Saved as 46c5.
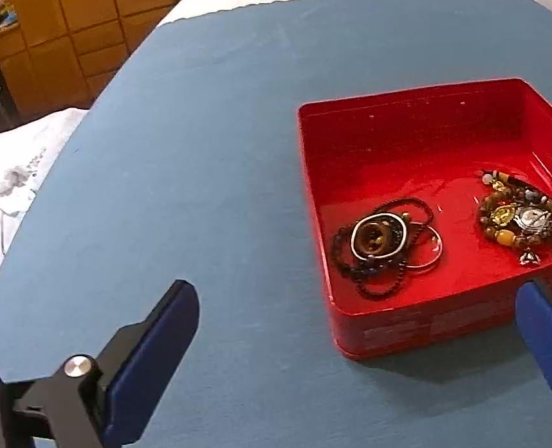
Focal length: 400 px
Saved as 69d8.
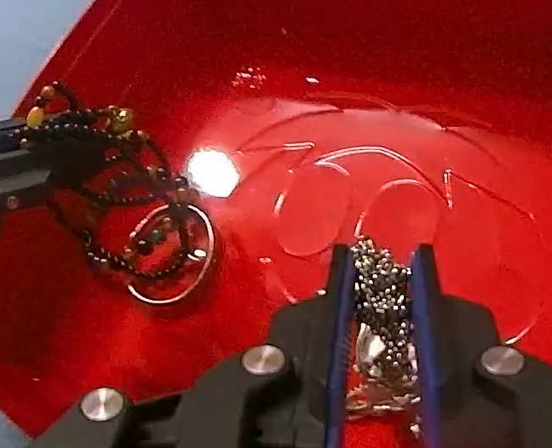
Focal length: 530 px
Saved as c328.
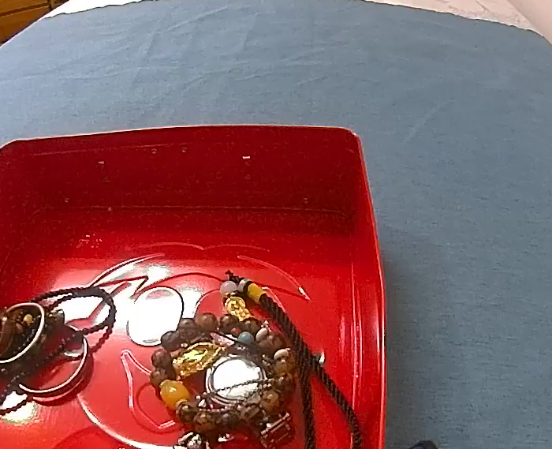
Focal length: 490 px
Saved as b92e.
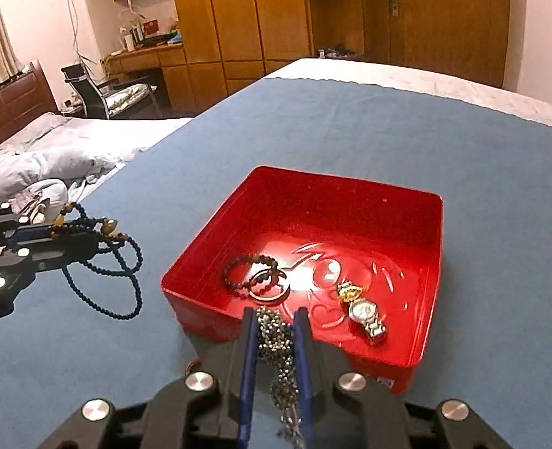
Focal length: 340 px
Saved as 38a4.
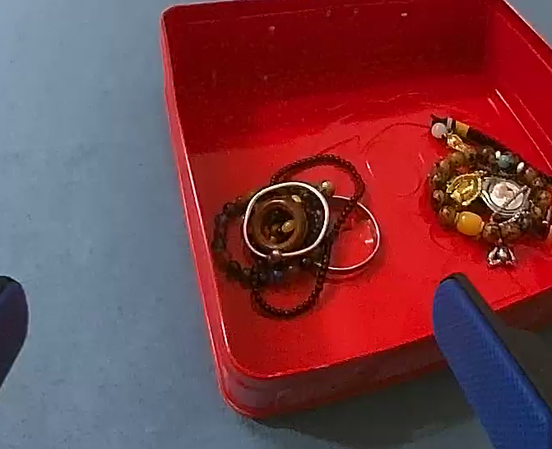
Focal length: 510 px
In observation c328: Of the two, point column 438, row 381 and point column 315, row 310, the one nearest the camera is point column 438, row 381.
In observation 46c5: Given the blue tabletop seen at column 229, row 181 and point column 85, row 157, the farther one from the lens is point column 85, row 157.
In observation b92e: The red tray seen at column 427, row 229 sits 0.387 m from the camera.
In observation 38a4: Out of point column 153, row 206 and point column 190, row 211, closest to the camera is point column 190, row 211.
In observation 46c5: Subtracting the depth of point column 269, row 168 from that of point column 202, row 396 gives -0.149 m.
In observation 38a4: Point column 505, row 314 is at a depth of 0.192 m.
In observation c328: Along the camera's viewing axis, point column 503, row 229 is 0.336 m out.
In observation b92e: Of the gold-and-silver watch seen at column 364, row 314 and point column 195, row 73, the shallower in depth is the gold-and-silver watch seen at column 364, row 314.
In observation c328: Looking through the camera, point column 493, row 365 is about 0.248 m away.
